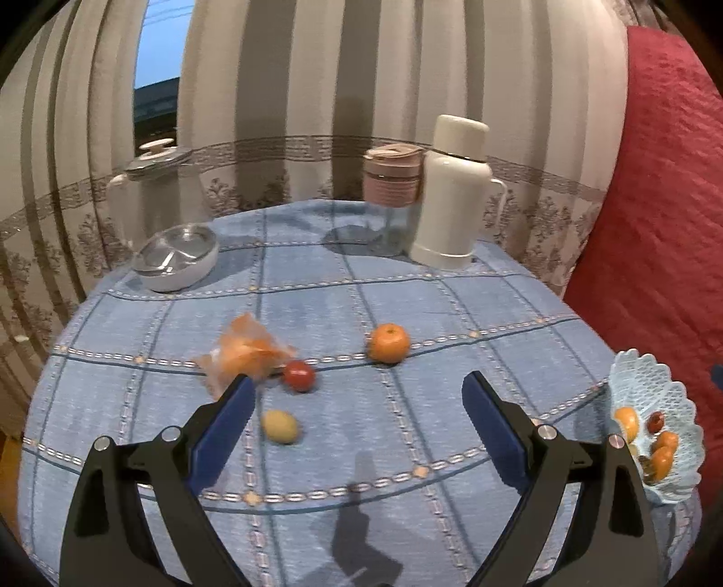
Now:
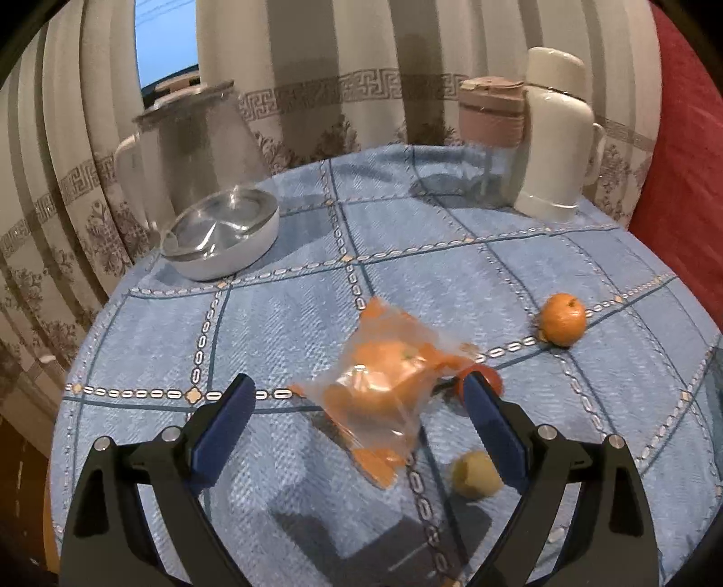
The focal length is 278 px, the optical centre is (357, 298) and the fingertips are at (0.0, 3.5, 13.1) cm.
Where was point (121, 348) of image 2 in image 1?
[97, 327]
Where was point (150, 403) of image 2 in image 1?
[112, 362]
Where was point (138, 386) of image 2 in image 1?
[106, 351]
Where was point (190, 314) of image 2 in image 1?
[146, 313]
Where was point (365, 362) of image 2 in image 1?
[223, 345]
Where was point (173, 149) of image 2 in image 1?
[149, 197]
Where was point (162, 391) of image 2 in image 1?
[121, 355]
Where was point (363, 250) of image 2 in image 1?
[265, 283]
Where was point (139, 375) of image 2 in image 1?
[107, 345]
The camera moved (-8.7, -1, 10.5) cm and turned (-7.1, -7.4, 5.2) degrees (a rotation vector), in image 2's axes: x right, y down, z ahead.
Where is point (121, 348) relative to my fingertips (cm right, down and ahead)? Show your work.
Same point in image 1: (97, 327)
Lens distortion: too large to triangulate
Estimated depth ≈ 17.5 cm
Right of the camera ≈ -20.7 cm
Down from the camera ≈ 4.4 cm
From the fingertips = (right, down, depth) - fingertips = (-20.7, 4.4, 17.5) - (0.0, 3.5, 13.1) = (-20.7, 0.9, 4.4) cm
If I closed now, would that point be between the fingertips? no
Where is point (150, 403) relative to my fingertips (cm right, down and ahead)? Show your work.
Same point in image 1: (112, 362)
Lens distortion: too large to triangulate
Estimated depth ≈ 14.5 cm
Right of the camera ≈ -14.6 cm
Down from the camera ≈ 7.5 cm
From the fingertips = (right, down, depth) - fingertips = (-14.6, 7.5, 14.5) - (0.0, 3.5, 13.1) = (-14.6, 4.0, 1.4) cm
If I closed now, would that point be between the fingertips? no
